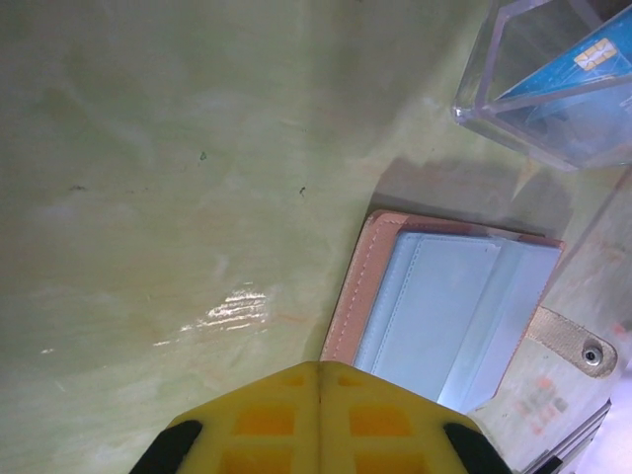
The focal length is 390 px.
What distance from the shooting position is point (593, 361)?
0.666 ft

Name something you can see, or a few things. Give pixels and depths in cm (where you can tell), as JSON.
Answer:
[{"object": "card holder", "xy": [445, 305], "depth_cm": 14.9}, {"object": "clear box", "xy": [553, 99]}]

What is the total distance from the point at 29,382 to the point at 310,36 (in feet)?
0.314

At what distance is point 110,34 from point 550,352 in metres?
0.347

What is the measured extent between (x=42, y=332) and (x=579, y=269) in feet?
0.997

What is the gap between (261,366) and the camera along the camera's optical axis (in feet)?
0.386

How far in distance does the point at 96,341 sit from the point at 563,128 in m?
0.171

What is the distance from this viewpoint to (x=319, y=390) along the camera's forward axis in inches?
2.95

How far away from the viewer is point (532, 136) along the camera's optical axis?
6.13 inches

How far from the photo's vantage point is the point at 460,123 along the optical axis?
13.1 centimetres

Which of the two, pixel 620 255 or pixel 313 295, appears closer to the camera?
pixel 313 295

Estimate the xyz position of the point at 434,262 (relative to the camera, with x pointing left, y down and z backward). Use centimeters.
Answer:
(-4.1, 0.9, -13.3)

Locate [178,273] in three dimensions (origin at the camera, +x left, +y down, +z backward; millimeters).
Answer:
(32, 8, -90)

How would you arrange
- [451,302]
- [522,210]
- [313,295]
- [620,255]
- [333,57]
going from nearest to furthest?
1. [333,57]
2. [313,295]
3. [451,302]
4. [522,210]
5. [620,255]

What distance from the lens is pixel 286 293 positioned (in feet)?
0.371

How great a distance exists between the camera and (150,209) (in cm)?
8.1

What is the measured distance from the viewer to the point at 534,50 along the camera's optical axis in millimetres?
136

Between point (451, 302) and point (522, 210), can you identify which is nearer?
point (451, 302)
